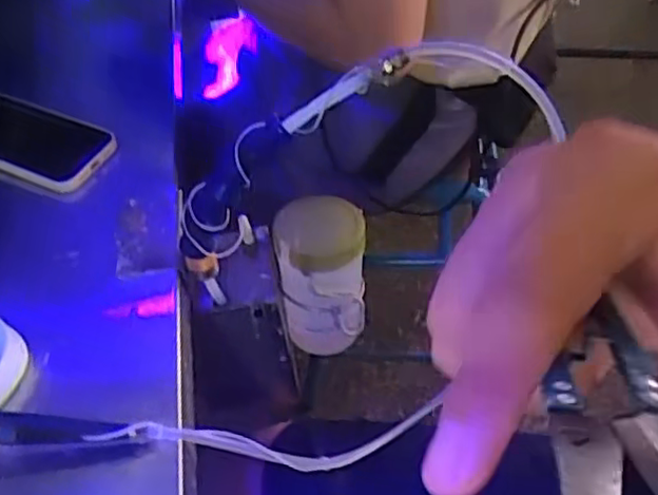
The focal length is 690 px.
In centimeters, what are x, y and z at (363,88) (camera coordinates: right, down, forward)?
(2.0, -9.2, 40.2)

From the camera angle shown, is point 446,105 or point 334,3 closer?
point 334,3

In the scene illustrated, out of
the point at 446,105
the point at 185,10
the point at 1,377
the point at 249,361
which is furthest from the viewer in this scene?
the point at 185,10

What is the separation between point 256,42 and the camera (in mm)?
893

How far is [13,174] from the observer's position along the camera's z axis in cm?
60.6

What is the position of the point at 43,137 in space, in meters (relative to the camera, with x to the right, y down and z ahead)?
(-0.261, -0.100, 0.624)

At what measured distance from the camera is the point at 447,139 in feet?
2.615

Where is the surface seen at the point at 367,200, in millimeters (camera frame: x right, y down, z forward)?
(45, -56, 816)

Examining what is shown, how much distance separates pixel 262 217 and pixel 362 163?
0.445 ft

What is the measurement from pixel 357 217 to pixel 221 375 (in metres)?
0.193

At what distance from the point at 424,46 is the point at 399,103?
37.4 centimetres

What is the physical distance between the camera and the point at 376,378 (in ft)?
4.320

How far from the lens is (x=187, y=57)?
91.8 centimetres

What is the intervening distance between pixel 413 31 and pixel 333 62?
0.286ft

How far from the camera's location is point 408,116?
78.2cm

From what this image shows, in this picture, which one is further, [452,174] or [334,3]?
[452,174]

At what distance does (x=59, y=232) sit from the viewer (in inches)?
23.64

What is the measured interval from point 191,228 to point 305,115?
0.127m

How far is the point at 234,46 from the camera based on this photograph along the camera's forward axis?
1007 mm

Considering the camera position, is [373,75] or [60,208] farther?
[60,208]

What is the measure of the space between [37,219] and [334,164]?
1.120ft

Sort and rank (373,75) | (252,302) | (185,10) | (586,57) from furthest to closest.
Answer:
(586,57)
(185,10)
(252,302)
(373,75)

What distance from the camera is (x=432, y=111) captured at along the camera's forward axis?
79.1cm
